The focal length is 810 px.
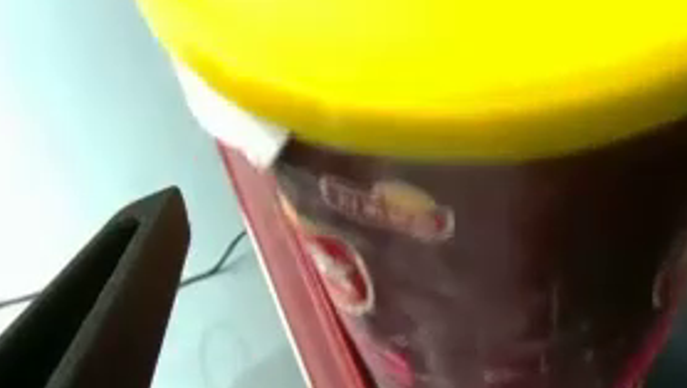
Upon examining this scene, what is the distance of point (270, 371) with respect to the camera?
1.237 m

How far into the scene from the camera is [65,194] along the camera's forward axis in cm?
141.7

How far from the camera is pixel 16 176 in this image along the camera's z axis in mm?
1452

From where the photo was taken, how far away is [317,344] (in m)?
0.290

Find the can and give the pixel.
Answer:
(507,270)

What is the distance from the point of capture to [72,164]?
4.723 feet

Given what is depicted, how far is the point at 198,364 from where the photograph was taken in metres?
1.276

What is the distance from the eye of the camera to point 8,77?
1555mm

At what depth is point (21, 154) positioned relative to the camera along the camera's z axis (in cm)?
147.2
